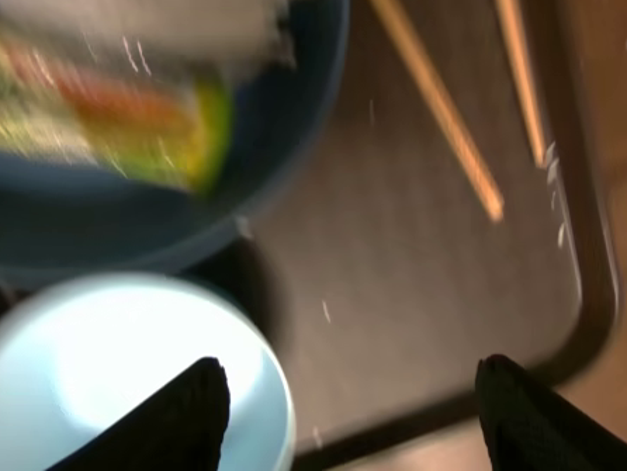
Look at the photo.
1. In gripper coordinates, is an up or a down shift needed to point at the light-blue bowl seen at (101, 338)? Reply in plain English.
To aim directly at the light-blue bowl seen at (101, 338), the end effector must shift, in its own frame, down.
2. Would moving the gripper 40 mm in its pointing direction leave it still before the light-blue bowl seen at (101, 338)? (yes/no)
Yes.
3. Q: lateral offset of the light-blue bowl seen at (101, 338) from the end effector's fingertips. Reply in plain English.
The left-right offset of the light-blue bowl seen at (101, 338) with respect to the end effector is 104 mm left.
